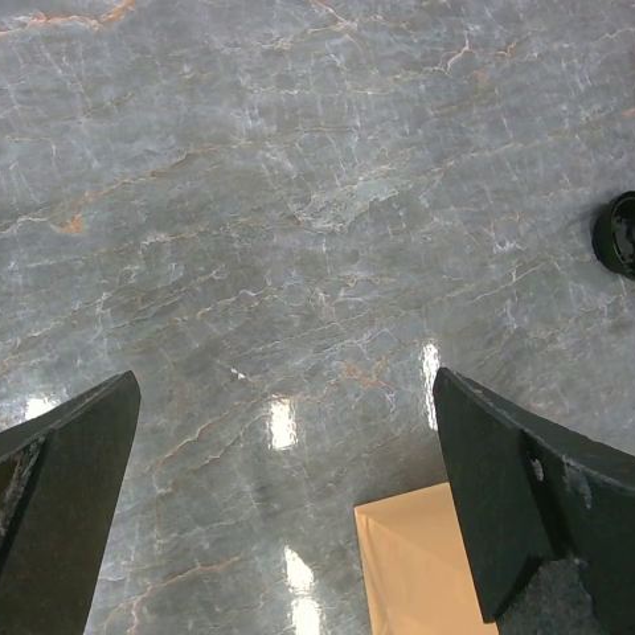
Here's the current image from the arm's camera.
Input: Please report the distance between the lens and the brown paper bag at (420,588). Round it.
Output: approx. 33 cm
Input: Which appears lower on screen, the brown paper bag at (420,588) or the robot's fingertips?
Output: the brown paper bag at (420,588)
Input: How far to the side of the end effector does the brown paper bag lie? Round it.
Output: 8 cm right
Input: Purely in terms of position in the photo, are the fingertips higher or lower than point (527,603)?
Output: higher
